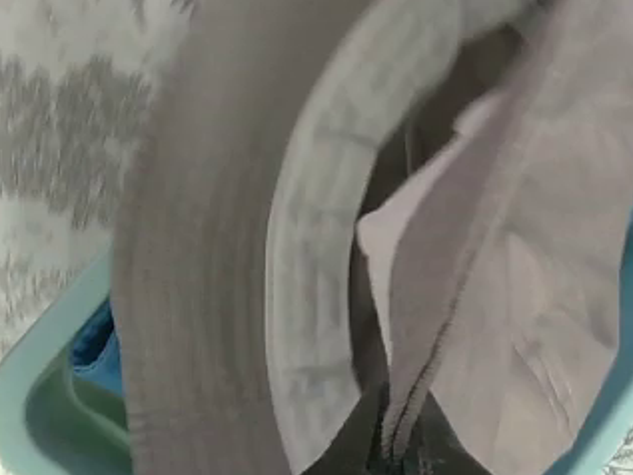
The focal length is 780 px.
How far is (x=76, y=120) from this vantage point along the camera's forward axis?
1.400ft

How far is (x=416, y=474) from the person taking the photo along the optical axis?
94 millimetres

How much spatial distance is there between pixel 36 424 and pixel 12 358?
2.6 centimetres

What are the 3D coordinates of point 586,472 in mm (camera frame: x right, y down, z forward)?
(118, 102, 325)

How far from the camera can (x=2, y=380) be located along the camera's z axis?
10.80 inches

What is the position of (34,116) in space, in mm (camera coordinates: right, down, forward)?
(-143, -61, 422)

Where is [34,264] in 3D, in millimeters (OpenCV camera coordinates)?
(-143, 14, 417)

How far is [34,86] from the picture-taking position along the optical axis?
0.42 meters

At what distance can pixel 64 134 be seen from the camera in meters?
0.42

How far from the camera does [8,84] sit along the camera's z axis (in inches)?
16.54

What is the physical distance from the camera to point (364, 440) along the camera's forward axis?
10.7cm

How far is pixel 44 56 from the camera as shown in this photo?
42.5 centimetres

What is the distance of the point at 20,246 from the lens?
41.6cm
